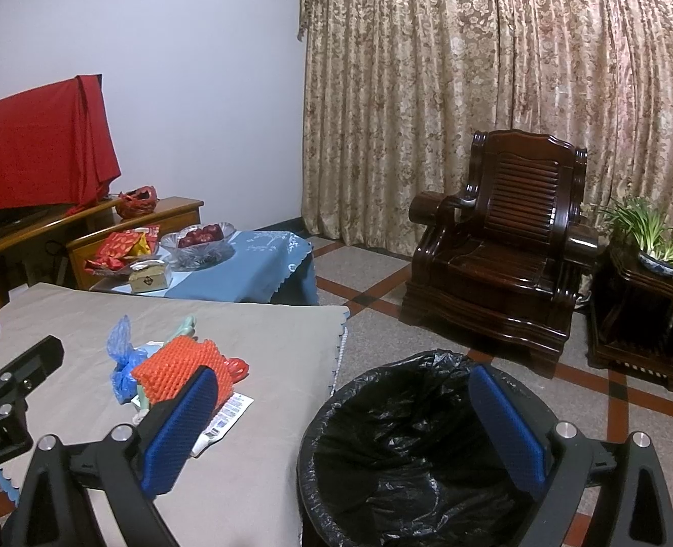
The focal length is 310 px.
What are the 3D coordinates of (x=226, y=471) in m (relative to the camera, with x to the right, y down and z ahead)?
(-0.141, 0.249, 0.319)

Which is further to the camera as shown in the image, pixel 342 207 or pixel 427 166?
pixel 342 207

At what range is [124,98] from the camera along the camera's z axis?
1386 millimetres

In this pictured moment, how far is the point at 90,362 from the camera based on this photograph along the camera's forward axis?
48.7cm

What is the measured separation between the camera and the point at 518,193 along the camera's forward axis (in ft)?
4.920

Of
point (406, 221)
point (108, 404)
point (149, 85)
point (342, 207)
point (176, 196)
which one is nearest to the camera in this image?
point (108, 404)

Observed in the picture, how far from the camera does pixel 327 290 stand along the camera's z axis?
1.878m

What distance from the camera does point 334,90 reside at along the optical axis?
7.522 ft

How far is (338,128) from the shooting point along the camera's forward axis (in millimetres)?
2394

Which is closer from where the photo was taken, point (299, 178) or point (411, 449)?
point (411, 449)

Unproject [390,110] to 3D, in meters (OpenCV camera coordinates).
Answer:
(0.395, -1.216, 2.073)

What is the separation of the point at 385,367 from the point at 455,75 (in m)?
1.998

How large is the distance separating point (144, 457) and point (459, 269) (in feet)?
4.354

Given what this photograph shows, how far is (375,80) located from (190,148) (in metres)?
1.454

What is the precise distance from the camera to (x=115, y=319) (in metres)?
0.643

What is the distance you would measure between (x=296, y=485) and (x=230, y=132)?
2.350 meters

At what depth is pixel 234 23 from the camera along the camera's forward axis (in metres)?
1.754
